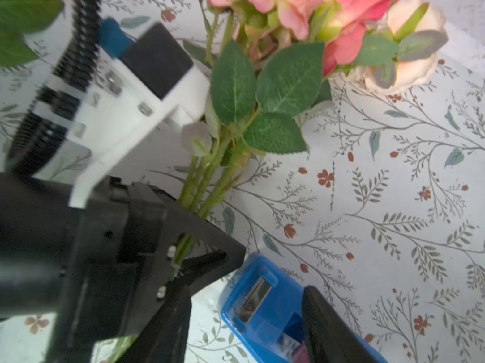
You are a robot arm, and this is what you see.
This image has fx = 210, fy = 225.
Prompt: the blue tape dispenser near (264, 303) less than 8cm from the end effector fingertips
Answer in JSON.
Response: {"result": true}

